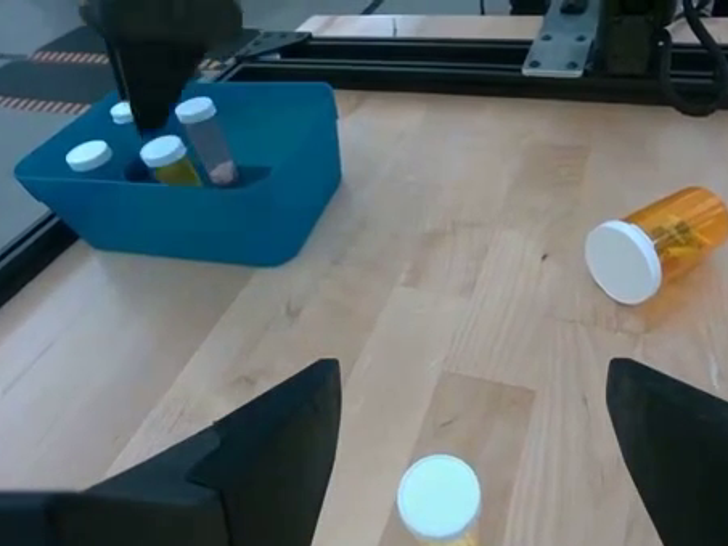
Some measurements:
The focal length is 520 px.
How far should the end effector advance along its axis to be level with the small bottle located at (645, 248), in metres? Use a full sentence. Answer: The forward distance from the fingertips along the approach axis to the small bottle located at (645, 248) is 0.147m.
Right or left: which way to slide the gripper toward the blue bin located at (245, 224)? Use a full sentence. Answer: Relative to the gripper, the blue bin located at (245, 224) is on the left.
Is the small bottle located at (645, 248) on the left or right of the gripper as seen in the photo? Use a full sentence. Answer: With the gripper as reference, the small bottle located at (645, 248) sits to the right.
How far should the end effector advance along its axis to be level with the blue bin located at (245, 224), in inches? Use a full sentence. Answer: For the fingertips to be even with the blue bin located at (245, 224), the arm must advance 8.0in.
